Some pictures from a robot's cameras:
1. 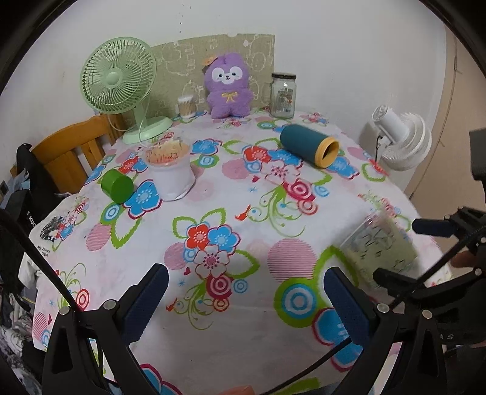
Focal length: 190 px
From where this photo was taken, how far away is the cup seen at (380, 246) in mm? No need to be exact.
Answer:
around 143 millimetres
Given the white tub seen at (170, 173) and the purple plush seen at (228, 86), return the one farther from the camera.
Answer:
the purple plush
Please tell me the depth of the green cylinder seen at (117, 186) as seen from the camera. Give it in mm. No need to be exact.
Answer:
around 256 millimetres
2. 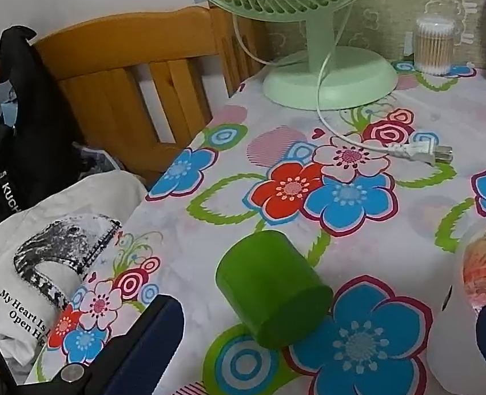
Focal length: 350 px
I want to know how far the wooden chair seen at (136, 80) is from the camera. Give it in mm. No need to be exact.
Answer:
around 691 millimetres
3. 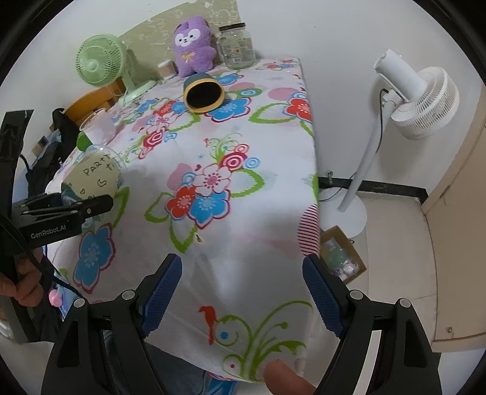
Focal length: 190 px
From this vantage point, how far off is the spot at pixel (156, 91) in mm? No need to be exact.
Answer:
around 472 millimetres
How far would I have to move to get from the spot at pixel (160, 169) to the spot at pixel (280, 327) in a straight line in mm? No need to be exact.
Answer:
around 216 millimetres
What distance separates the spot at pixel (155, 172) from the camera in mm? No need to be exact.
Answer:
around 219 millimetres
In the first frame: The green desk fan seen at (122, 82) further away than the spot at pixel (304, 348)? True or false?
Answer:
true
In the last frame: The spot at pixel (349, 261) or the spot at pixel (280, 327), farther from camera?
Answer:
the spot at pixel (349, 261)
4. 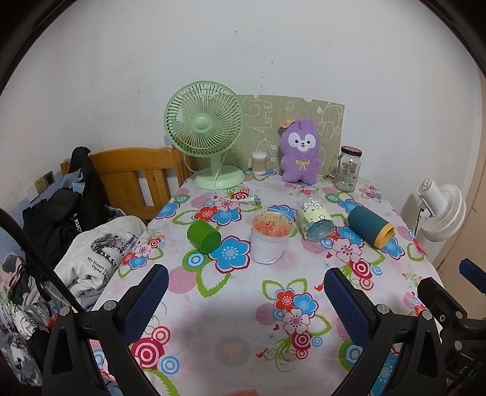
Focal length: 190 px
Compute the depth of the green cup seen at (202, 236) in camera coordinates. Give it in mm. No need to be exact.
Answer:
around 327 millimetres
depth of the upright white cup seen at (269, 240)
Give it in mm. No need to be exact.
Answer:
around 288 millimetres
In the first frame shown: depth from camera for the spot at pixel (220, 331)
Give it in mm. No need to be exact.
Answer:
around 153 millimetres
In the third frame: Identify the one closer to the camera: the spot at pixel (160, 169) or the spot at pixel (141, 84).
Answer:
the spot at pixel (160, 169)
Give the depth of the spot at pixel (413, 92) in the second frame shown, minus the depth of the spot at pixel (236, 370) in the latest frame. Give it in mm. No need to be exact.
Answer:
199 millimetres
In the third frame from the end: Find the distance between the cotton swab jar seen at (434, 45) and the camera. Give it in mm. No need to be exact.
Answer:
around 375 millimetres
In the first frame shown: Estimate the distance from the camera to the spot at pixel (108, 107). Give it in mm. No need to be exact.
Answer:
around 331 millimetres
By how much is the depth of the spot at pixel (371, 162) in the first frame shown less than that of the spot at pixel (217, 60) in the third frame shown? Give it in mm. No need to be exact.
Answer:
124 millimetres
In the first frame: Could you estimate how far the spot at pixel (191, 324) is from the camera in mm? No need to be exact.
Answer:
around 157 millimetres
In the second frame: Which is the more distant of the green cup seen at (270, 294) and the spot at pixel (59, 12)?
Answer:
the spot at pixel (59, 12)
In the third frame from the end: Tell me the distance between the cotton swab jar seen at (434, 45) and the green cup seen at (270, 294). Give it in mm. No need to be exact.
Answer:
around 395 millimetres
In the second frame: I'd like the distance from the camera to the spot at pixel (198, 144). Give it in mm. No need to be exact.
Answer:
around 382 millimetres
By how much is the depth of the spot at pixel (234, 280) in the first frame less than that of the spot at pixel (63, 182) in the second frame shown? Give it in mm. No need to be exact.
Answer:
570 millimetres
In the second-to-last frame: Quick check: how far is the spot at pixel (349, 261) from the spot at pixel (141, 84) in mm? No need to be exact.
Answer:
around 1099 millimetres
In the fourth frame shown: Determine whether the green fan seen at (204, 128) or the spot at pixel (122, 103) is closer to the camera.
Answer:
the green fan seen at (204, 128)
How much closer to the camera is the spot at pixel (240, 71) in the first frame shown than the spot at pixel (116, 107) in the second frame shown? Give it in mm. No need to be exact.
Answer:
298 millimetres
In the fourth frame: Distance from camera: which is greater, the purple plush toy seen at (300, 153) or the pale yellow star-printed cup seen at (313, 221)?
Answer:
the purple plush toy
